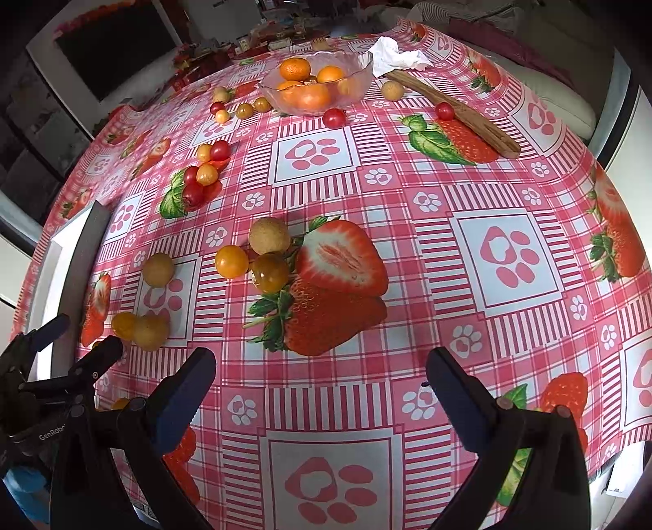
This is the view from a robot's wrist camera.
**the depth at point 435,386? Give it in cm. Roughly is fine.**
9 centimeters.

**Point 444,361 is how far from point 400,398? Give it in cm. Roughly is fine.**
4 centimeters.

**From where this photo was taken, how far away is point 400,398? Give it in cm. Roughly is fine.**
11 centimeters.

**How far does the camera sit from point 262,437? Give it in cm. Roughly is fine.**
12 centimeters.

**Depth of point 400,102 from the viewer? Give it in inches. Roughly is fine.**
8 inches.

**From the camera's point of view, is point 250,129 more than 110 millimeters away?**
Yep.

